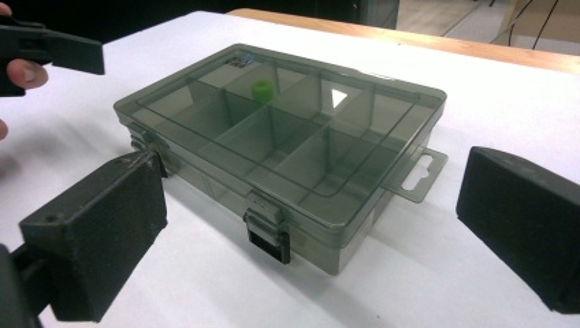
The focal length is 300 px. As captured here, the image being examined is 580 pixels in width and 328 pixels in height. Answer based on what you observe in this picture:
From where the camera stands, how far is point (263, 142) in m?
0.218

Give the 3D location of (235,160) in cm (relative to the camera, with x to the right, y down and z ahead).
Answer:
(-2.9, -0.2, 16.0)

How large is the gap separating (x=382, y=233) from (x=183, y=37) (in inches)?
17.05

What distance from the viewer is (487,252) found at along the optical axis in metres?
0.158

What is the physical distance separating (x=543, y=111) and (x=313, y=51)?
24.4 centimetres

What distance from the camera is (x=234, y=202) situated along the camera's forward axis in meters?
0.178

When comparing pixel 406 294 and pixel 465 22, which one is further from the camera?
pixel 465 22

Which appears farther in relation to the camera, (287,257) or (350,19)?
(350,19)

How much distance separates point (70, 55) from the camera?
221 millimetres

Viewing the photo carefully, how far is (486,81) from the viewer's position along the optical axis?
288mm

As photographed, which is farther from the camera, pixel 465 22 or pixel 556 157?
pixel 465 22

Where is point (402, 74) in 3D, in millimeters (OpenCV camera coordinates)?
(119, -94, 312)

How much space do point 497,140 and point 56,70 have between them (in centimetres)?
52.4

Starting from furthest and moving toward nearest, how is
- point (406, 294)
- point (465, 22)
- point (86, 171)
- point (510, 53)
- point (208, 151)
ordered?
point (465, 22) → point (510, 53) → point (86, 171) → point (208, 151) → point (406, 294)

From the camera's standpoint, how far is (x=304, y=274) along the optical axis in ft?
0.515

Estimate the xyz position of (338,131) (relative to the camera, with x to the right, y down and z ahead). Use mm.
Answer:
(29, -19, 178)

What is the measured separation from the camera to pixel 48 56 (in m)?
0.215

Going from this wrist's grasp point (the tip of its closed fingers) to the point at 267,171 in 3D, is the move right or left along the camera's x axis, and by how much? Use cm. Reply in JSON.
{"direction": "left", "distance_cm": 2.0}

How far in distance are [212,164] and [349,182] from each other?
73 mm

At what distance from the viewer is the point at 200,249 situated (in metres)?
0.174

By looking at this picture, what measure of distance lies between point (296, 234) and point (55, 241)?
111mm

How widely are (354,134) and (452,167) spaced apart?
83 millimetres

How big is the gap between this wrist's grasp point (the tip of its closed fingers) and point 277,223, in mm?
38

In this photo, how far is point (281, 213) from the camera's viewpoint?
0.457ft

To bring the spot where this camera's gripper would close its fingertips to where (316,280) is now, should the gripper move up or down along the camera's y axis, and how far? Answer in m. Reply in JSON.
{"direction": "down", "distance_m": 0.054}

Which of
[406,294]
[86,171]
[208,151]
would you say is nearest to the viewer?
[406,294]

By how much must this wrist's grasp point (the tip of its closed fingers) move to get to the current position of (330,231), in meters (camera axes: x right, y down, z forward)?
(0.008, 0.022, 0.012)
